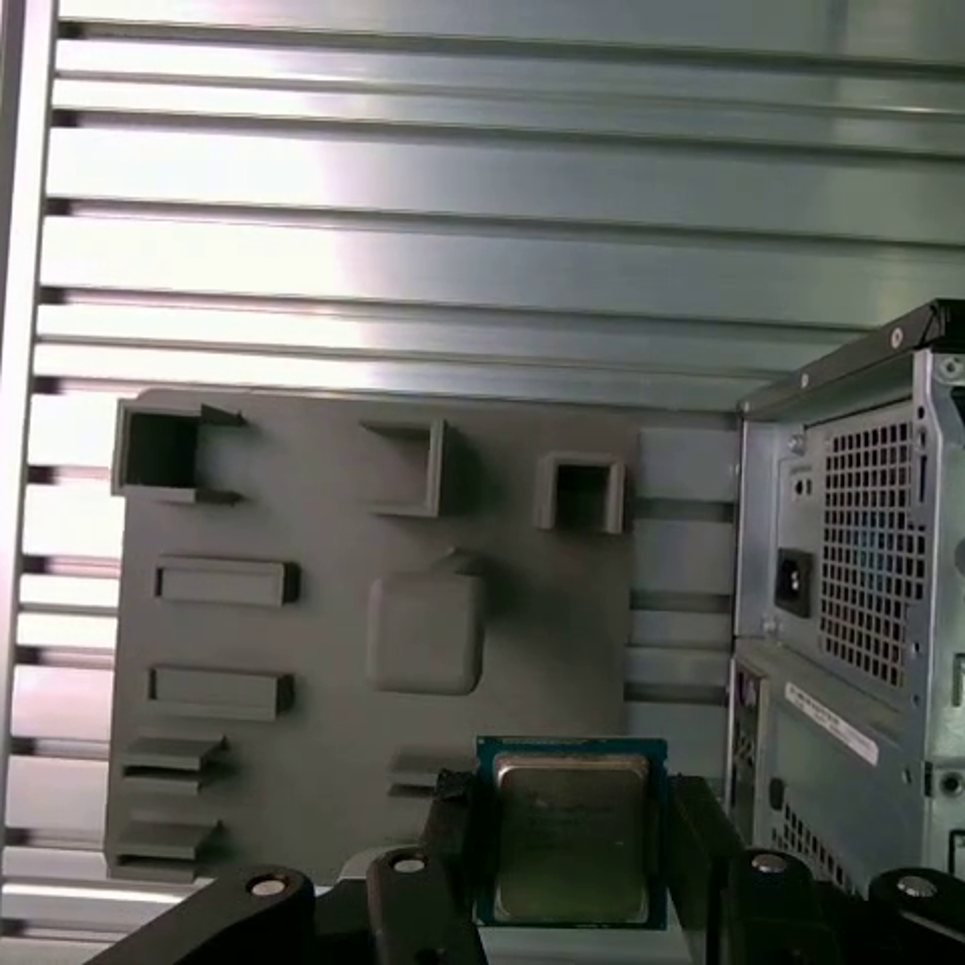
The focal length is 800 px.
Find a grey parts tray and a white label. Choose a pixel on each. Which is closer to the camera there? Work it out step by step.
Grey parts tray: at (336, 648), depth: about 34.0 cm
White label: at (815, 712), depth: about 23.6 cm
Compare the depths: 23.6 < 34.0
Closer to the camera: white label
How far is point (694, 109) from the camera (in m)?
0.350
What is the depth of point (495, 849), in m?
0.150
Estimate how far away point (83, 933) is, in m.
0.345
